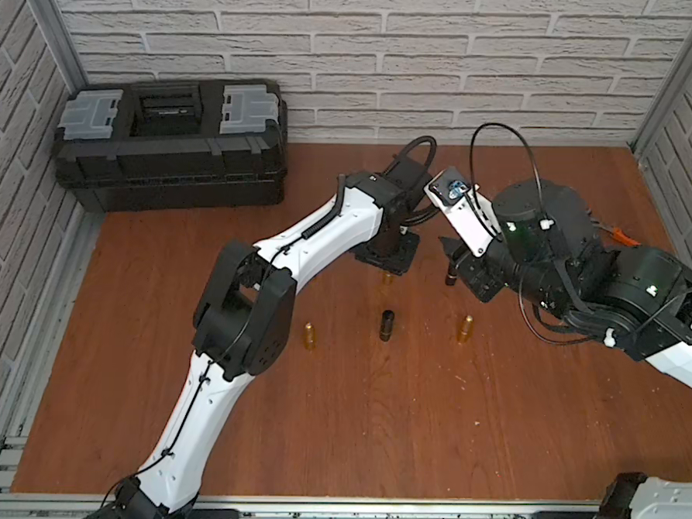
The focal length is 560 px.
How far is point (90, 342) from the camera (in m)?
0.938
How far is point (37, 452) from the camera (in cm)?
83.1
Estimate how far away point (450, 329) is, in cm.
95.7
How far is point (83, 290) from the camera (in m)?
1.001
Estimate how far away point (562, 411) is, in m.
0.872
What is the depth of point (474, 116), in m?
1.223
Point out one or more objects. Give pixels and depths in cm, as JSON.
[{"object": "black plastic toolbox", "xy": [178, 142], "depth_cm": 98.2}]
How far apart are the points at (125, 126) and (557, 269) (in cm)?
80.2
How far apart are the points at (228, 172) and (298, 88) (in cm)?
25.6
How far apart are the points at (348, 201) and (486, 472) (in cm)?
45.8
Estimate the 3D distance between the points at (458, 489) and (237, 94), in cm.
75.7
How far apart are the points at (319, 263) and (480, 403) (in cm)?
41.7
